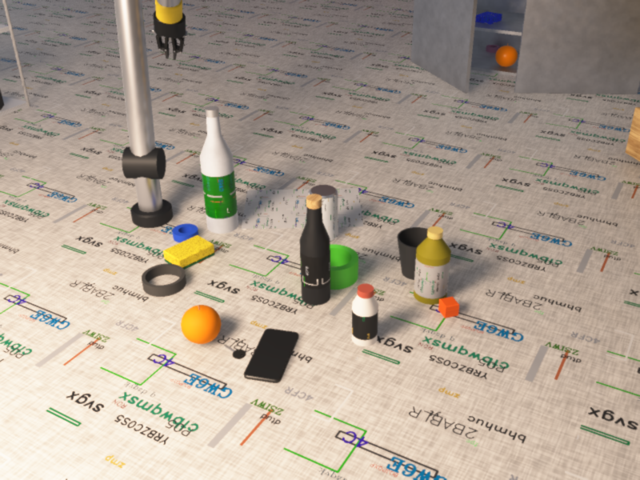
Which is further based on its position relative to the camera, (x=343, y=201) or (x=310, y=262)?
(x=343, y=201)

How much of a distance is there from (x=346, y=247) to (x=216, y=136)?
15.24 inches

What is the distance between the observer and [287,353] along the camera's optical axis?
4.251 feet

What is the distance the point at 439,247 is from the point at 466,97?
127.3 centimetres

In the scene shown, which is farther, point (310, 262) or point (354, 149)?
point (354, 149)

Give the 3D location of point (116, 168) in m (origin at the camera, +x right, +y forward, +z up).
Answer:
(-0.584, 2.024, 0.205)

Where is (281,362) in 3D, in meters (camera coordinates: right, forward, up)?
(-0.070, 1.273, -0.221)

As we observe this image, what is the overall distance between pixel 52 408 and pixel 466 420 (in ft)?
2.275

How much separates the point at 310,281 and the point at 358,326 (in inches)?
6.25

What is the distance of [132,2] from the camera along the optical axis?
1520 millimetres

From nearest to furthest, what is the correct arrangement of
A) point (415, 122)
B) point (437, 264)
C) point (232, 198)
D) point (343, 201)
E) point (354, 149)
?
point (437, 264) < point (232, 198) < point (343, 201) < point (354, 149) < point (415, 122)

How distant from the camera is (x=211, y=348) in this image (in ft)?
4.341

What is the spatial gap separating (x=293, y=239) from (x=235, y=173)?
1.345 ft

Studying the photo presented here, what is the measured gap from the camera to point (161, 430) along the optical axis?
114.5 centimetres

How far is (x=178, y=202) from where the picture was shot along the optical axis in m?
1.838

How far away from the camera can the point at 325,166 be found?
2.019 meters

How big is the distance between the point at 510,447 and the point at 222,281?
2.286ft

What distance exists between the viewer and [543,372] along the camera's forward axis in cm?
125.4

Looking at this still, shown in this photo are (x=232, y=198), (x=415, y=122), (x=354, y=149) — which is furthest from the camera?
(x=415, y=122)

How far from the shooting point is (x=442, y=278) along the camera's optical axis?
140.6 centimetres

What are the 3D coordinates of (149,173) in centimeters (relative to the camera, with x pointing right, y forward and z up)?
(-40.0, 165.5, 15.7)

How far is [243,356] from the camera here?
4.259ft
